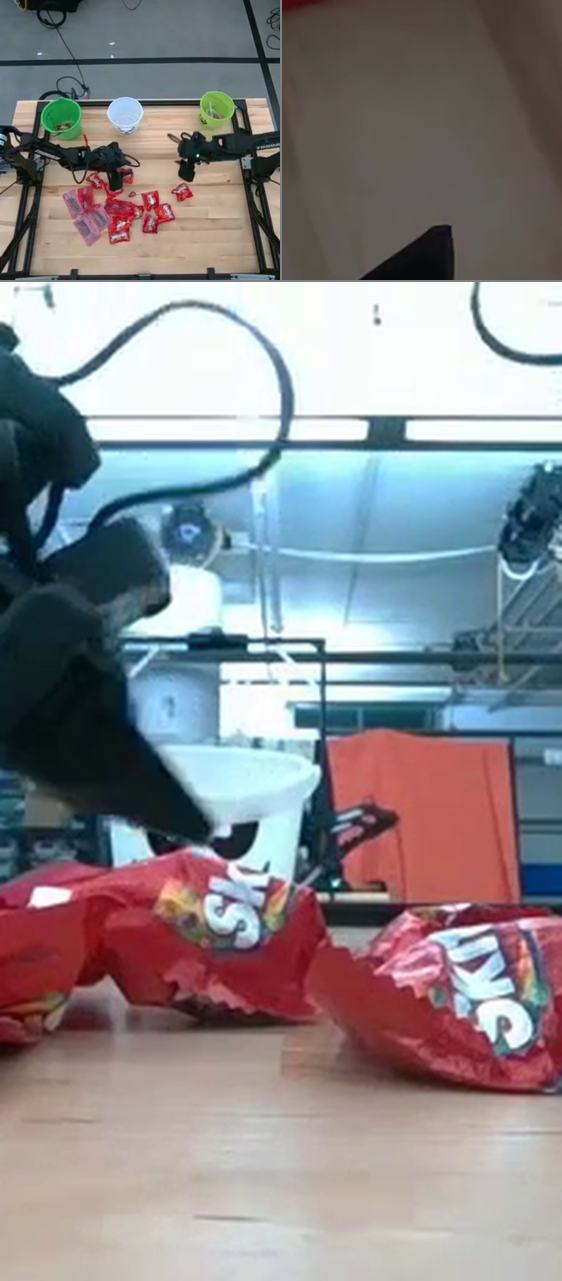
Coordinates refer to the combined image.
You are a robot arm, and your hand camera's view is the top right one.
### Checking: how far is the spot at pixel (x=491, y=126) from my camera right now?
Around 24.1 cm.

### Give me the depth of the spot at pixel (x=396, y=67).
Around 25.8 cm.

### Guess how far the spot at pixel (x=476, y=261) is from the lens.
Around 22.0 cm.

